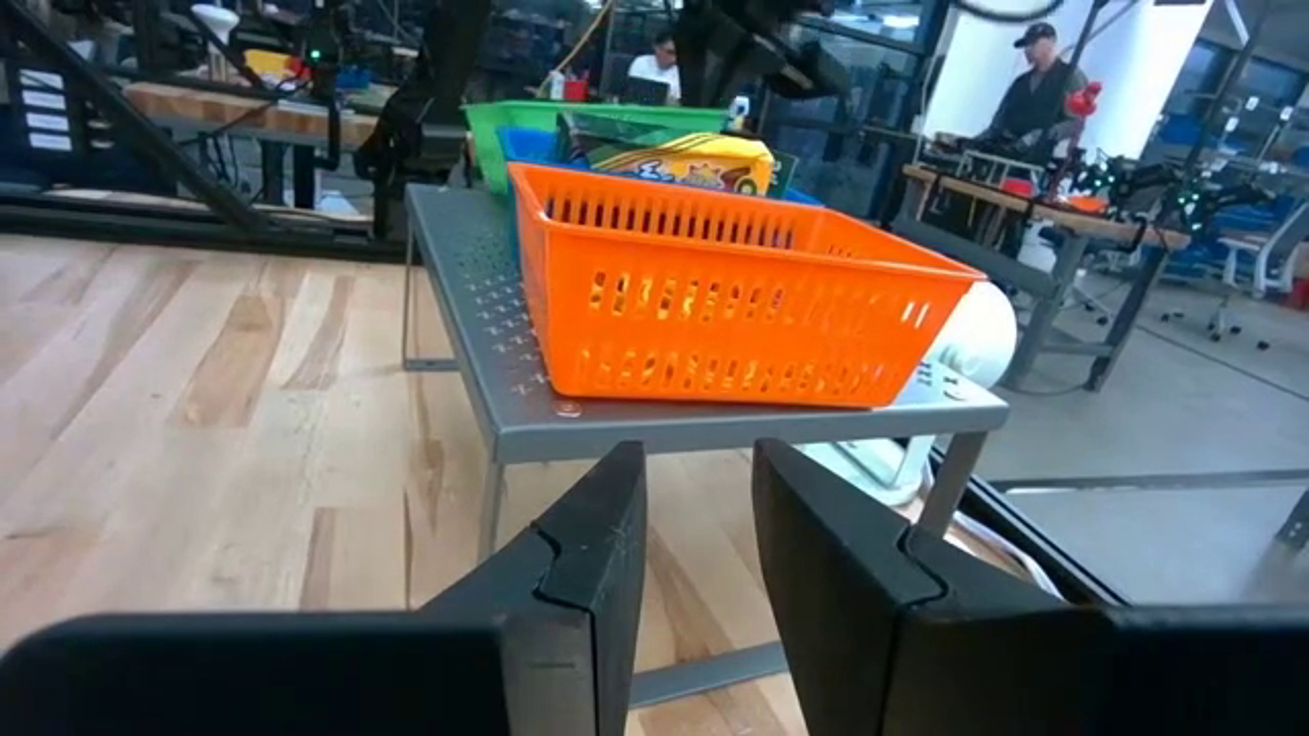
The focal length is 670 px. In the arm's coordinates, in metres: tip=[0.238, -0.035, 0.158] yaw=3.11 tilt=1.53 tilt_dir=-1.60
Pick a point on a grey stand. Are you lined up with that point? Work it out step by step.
Grey stand: pixel (538, 426)
Going straight down, the gripper lands: below the image
Error right in the image ≈ -0.039 m
Error up in the image ≈ 0.079 m
Image right, in the arm's axes = (cos(yaw), sin(yaw)) = (cos(3.11), sin(3.11)) = (-1.000, 0.032)
Image up, in the arm's axes = (-sin(yaw), cos(yaw)) = (-0.032, -1.000)
Move = error right × image right + error up × image up = -0.039 × (-1.000, 0.032) + 0.079 × (-0.032, -1.000) = (0.036, -0.080) m
Goal = tip + move = (0.238, -0.035) + (0.036, -0.080) = (0.274, -0.115) m
Length of the move = √(0.036² + (-0.080)²) = 0.088 m
Lined up (within 0.02 m)? 0.088 ≥ 0.02, so no
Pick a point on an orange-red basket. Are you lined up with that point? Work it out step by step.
Orange-red basket: pixel (716, 297)
Going straight down, the gripper lands: below the image
Error right in the image ≈ 0.009 m
Error up in the image ≈ 0.105 m
Image right, in the arm's axes = (cos(yaw), sin(yaw)) = (cos(3.11), sin(3.11)) = (-1.000, 0.032)
Image up, in the arm's axes = (-sin(yaw), cos(yaw)) = (-0.032, -1.000)
Move = error right × image right + error up × image up = 0.009 × (-1.000, 0.032) + 0.105 × (-0.032, -1.000) = (-0.012, -0.105) m
Goal = tip + move = (0.238, -0.035) + (-0.012, -0.105) = (0.226, -0.140) m
Length of the move = √((-0.012)² + (-0.105)²) = 0.106 m
Lined up (within 0.02 m)? 0.106 ≥ 0.02, so no
